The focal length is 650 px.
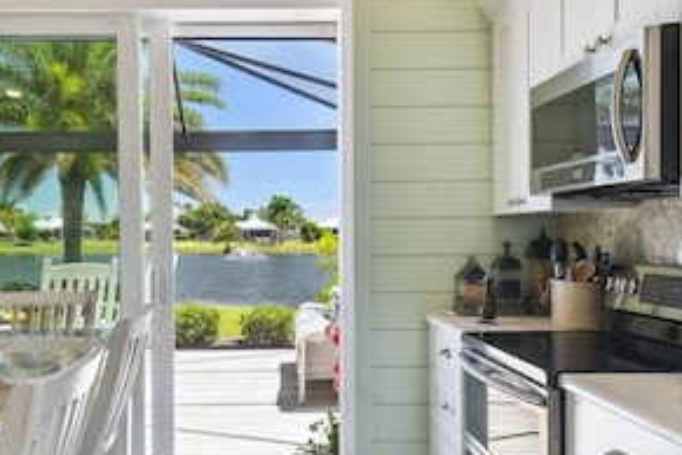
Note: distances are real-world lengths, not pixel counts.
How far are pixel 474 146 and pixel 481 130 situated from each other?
0.28 ft

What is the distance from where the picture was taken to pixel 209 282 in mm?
3944

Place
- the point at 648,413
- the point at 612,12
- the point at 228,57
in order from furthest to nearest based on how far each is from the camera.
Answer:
1. the point at 228,57
2. the point at 612,12
3. the point at 648,413

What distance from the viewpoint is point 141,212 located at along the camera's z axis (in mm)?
3045

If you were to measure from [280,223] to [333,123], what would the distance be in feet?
2.33

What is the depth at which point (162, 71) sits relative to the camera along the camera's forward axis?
3.17 m

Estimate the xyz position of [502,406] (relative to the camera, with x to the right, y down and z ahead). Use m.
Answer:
(0.49, 0.56, 2.03)

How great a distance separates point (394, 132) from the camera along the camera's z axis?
313cm

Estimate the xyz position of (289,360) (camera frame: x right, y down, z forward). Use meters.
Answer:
(-0.40, 0.98, 4.69)

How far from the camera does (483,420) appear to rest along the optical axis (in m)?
2.21

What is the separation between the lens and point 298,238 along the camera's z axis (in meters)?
4.11

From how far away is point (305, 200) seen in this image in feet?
13.2

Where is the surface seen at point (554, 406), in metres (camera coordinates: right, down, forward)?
(0.55, 0.47, 1.73)

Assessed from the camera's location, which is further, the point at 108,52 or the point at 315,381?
the point at 315,381

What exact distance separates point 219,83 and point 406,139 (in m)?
1.26

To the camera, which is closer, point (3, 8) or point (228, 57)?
point (3, 8)

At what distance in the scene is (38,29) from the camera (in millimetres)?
3045

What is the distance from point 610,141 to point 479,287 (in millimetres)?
1098

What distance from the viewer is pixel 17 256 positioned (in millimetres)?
3021

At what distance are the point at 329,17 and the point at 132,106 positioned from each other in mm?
1070

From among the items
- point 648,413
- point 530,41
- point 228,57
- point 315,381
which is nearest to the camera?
point 648,413

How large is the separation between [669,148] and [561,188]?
546 mm

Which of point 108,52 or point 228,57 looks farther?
point 228,57
